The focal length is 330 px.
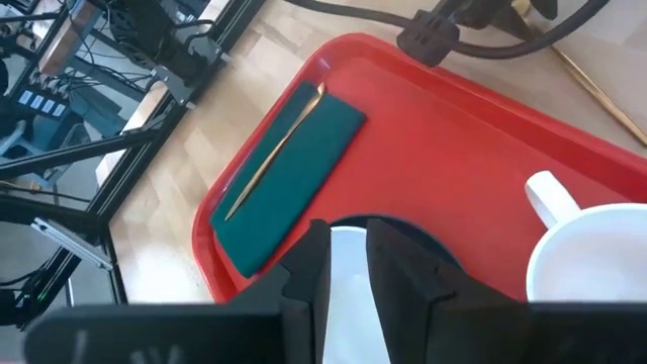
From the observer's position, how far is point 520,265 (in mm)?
248

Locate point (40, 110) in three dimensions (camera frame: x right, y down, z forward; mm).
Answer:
(-1398, -350, 1598)

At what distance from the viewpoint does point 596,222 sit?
16.4 cm

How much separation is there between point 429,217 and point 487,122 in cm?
10.1

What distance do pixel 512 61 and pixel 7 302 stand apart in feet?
3.059

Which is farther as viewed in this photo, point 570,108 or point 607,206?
point 570,108

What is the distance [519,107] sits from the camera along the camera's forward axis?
0.871ft

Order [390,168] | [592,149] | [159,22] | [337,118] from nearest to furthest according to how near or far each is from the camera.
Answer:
1. [592,149]
2. [390,168]
3. [337,118]
4. [159,22]

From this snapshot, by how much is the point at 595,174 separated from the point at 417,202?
5.33 inches

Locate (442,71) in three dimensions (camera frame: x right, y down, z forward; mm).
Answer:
(116, -107, 315)

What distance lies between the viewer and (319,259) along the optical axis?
75 mm

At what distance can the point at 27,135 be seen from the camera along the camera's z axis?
1655mm

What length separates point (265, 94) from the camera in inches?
19.37

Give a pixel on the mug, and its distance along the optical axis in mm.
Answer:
(596, 257), 172 mm

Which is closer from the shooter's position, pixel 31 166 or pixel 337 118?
pixel 337 118

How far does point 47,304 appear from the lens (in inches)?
26.43

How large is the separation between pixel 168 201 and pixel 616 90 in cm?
58.1

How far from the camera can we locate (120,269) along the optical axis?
56.6 centimetres
